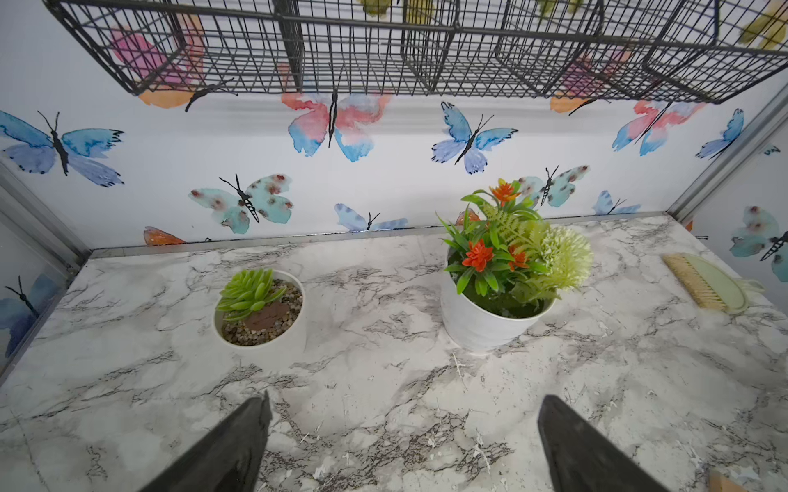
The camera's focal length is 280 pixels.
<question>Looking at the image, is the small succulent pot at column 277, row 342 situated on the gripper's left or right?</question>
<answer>I'd say left.</answer>
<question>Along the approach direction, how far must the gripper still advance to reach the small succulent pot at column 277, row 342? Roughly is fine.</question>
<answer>About 15 centimetres, forward only.</answer>
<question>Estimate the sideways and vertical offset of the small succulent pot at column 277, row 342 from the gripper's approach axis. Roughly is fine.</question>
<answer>Go 12 centimetres left and 11 centimetres down.</answer>
